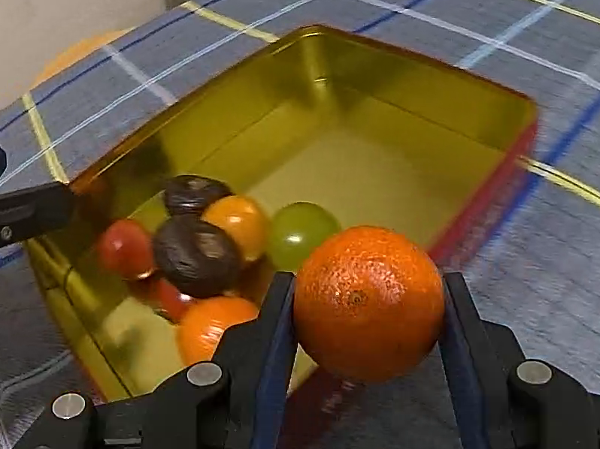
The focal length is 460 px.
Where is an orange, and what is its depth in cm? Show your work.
Location: (367, 292)
Endpoints: (294, 304), (443, 304)
Size in pixels = 443 - 294 = 149 px
Actual size ≈ 3.4 cm
Depth = focal length · actual size / size in pixels = 460 · 3.4 / 149 = 10.5 cm
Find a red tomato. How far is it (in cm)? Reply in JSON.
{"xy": [125, 248], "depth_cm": 21.2}
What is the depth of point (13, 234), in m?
0.128
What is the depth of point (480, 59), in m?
0.346
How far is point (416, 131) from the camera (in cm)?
28.9
